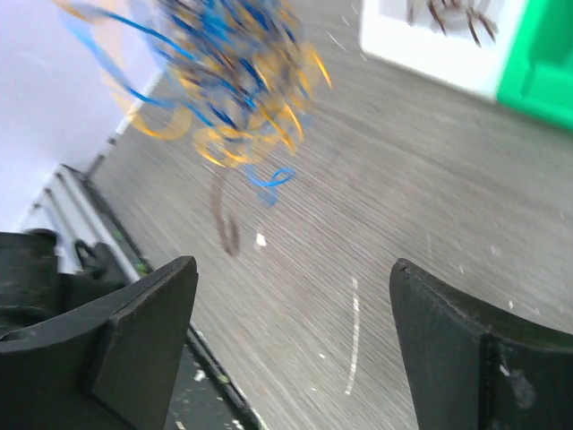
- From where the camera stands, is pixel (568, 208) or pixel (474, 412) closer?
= pixel (474, 412)
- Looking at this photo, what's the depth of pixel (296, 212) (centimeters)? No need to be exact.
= 33
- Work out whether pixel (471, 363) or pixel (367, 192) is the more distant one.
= pixel (367, 192)
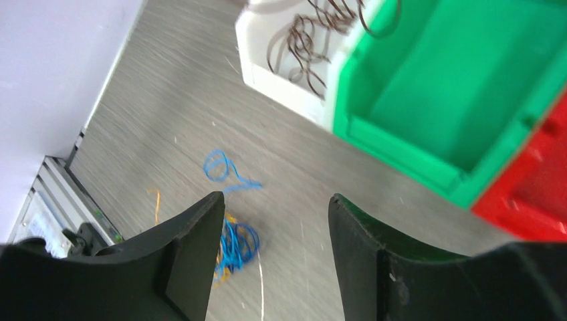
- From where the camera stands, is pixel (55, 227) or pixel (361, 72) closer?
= pixel (361, 72)
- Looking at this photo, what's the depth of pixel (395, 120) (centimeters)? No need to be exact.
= 26
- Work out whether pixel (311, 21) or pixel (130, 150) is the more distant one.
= pixel (130, 150)
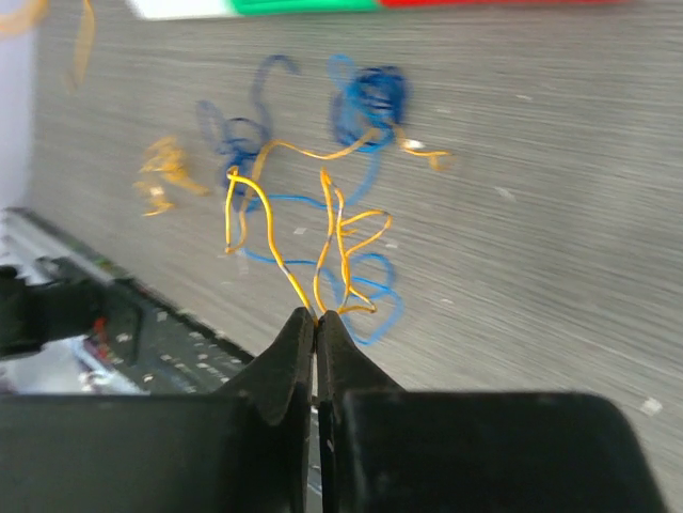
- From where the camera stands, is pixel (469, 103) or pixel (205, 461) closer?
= pixel (205, 461)
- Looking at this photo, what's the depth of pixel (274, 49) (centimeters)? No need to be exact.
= 35
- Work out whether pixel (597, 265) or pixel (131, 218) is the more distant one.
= pixel (131, 218)
